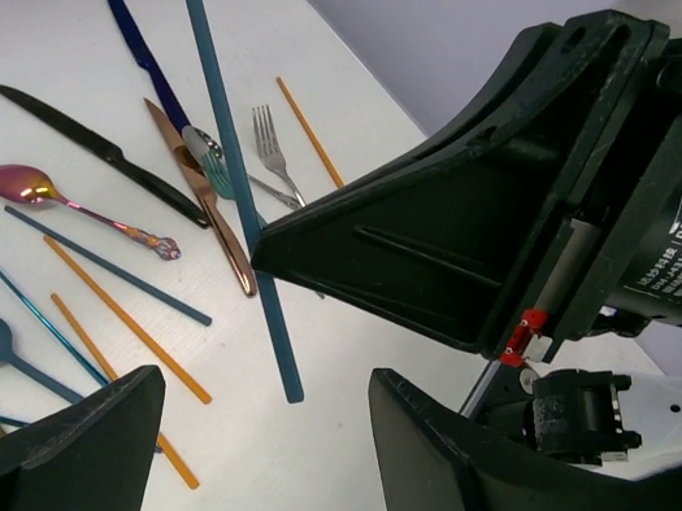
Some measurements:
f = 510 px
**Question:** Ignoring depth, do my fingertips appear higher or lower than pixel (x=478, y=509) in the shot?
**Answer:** In the shot, the fingertips appear higher than pixel (x=478, y=509).

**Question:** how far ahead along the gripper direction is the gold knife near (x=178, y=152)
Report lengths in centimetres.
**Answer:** About 34.0 cm along the axis.

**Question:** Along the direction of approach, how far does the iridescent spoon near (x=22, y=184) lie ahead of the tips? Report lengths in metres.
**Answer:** Approximately 0.251 m.

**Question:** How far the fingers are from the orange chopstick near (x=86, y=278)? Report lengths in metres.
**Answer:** Distance is 0.302 m.

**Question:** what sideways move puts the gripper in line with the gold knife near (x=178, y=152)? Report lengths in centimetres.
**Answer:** 9.6 cm left, approximately.

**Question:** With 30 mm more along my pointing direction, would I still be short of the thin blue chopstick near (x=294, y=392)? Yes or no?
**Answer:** no

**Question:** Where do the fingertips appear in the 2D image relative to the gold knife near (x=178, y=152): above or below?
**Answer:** The fingertips appear below the gold knife near (x=178, y=152) in the 2D image.

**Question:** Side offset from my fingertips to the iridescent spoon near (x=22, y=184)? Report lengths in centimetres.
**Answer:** Best guess: 20.2 cm left.

